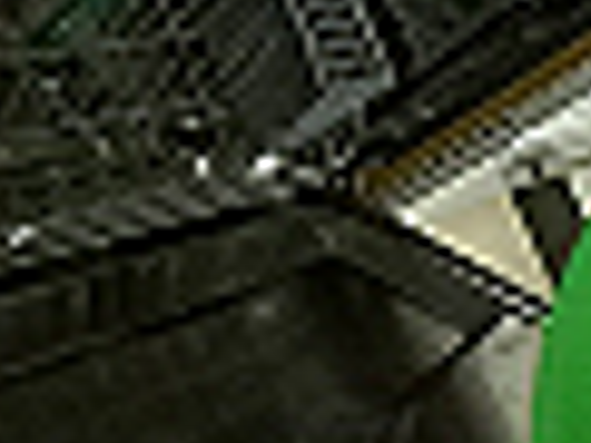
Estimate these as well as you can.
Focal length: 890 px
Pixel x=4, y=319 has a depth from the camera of 65.6 cm.
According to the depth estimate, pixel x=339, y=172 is 81.7 cm from the camera.
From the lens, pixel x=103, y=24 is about 79.0 cm away.
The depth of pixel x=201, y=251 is 74.5 cm.
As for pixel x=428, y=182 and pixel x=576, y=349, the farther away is pixel x=428, y=182.
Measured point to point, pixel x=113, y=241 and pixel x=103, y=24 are 19.4 cm apart.
